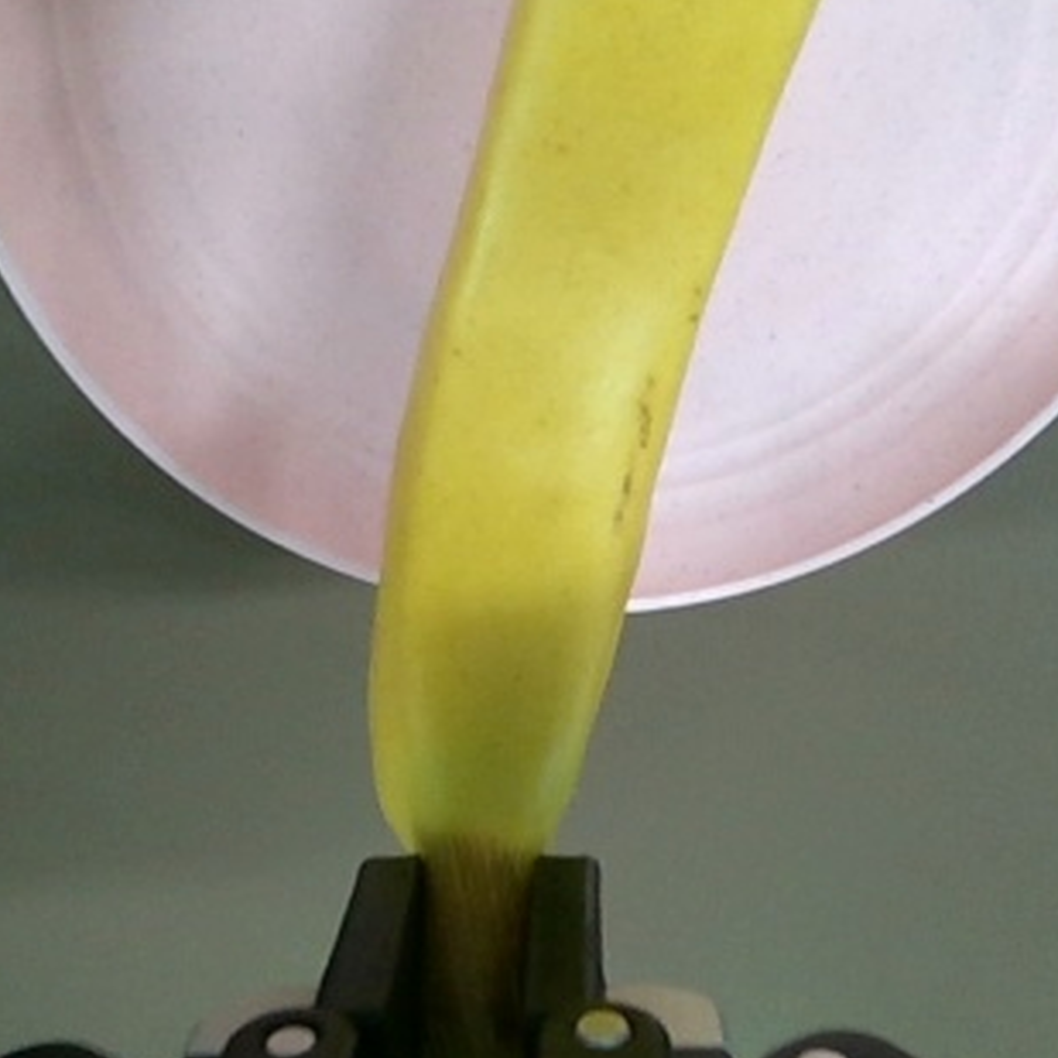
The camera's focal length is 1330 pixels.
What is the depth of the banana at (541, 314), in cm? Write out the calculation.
Real span ≈ 2.9 cm
Edges: (442, 284), (691, 360)
Span in the image = √((691 − 442)² + (360 − 284)²) = 260 px
Depth = focal length × real span / span in the image = 1330 × 2.9 / 260 = 14.8 cm
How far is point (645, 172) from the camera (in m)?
0.143
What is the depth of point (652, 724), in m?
0.298
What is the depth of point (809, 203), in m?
0.227
